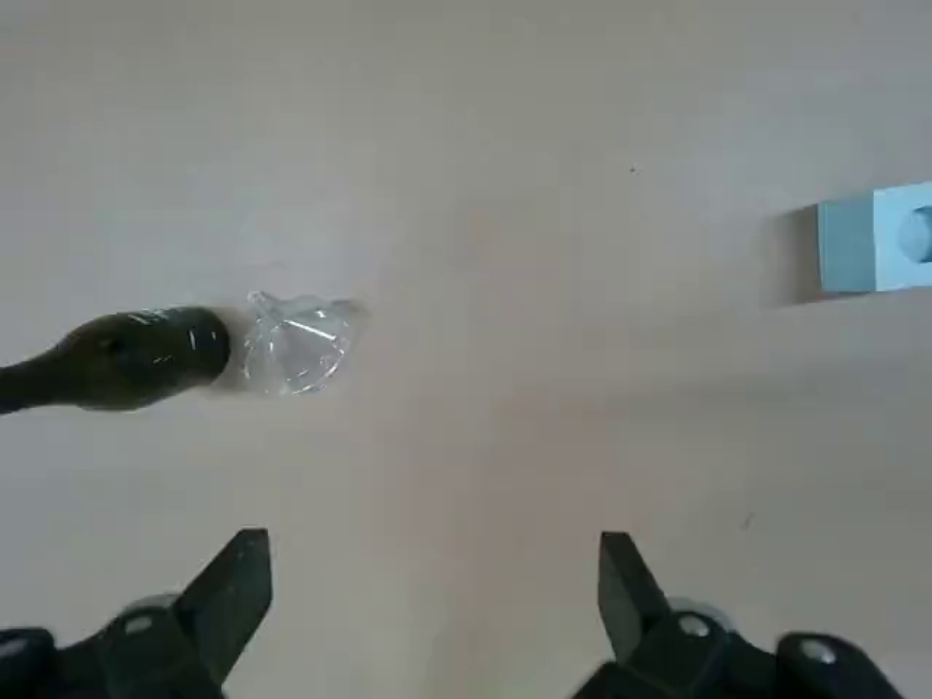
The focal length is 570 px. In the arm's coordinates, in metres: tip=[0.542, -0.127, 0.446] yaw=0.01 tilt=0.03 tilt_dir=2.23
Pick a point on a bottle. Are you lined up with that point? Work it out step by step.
Bottle: at (124, 360)
Spot straight below the gripper: (474, 360)
Offset right in the image ≈ -0.282 m
Offset up in the image ≈ 0.017 m
Image right, in the arm's axes = (cos(yaw), sin(yaw)) = (cos(0.01), sin(0.01)) = (1.000, 0.010)
Image up, in the arm's axes = (-sin(yaw), cos(yaw)) = (-0.010, 1.000)
Move = offset right × image right + offset up × image up = -0.282 × (1.000, 0.010) + 0.017 × (-0.010, 1.000) = (-0.282, 0.014) m
Target = tip + move = (0.542, -0.127) + (-0.282, 0.014) = (0.260, -0.113) m
Distance to move = √((-0.282)² + 0.014²) = 0.282 m
Lined up (within 0.02 m)? 0.282 ≥ 0.02, so no
